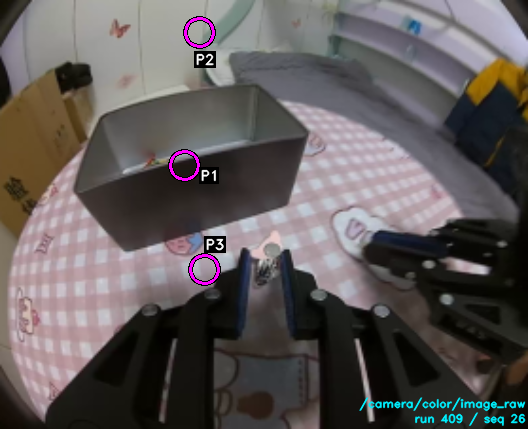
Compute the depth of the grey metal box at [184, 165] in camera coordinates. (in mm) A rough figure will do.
94
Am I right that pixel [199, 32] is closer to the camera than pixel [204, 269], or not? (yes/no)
No.
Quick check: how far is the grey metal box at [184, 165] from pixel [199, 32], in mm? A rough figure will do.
1327
